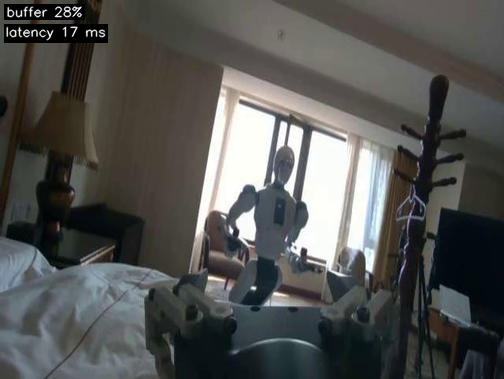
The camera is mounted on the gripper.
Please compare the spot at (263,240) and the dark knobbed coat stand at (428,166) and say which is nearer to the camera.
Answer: the dark knobbed coat stand at (428,166)
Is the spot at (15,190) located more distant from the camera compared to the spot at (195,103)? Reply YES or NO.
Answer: NO
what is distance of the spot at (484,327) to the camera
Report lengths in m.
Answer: 2.94 meters
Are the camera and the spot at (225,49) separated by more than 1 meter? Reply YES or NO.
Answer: YES
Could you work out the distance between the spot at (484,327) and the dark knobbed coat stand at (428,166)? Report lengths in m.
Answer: 2.66 meters
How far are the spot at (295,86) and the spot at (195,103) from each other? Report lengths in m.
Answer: 1.35 meters
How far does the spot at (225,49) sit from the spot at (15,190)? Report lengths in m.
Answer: 2.43 meters
